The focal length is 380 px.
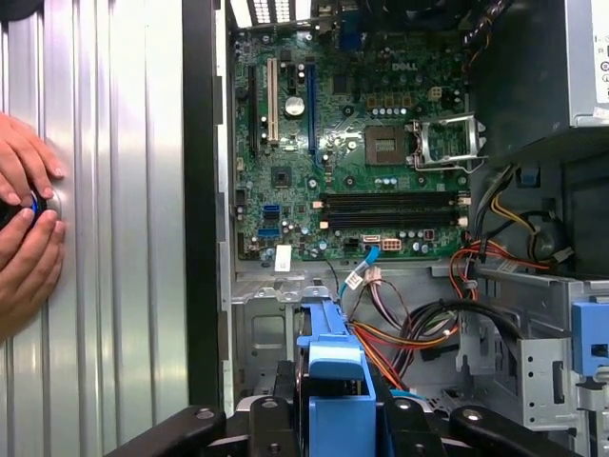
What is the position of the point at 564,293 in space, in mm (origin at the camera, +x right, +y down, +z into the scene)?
(177, 41, 252)

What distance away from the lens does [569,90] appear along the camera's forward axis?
256 mm

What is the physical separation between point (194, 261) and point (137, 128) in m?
0.251

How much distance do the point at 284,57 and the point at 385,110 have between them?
0.122 m

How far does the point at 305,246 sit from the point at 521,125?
22.4cm

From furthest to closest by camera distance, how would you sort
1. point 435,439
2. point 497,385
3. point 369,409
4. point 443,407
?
point 443,407, point 497,385, point 369,409, point 435,439

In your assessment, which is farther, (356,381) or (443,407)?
(443,407)

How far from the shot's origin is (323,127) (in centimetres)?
39.8

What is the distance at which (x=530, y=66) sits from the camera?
0.297m

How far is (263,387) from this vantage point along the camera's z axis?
0.392 meters

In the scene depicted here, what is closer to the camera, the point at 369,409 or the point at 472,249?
the point at 369,409

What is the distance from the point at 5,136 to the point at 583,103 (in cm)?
50.0

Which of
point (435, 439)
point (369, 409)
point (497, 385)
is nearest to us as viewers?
point (435, 439)

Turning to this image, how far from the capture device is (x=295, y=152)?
0.397 m

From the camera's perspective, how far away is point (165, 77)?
1.365 feet

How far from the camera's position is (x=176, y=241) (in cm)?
41.3

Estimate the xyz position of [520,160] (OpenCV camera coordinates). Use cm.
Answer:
(20.9, -7.1, 36.0)

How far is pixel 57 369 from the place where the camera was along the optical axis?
40.8cm

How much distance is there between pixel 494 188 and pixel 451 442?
0.336m

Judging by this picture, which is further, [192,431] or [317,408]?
[317,408]

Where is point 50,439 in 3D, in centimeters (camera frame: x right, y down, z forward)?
(-27.7, 22.4, 40.6)

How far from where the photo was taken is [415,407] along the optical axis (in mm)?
111

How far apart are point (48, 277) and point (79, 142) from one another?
151mm
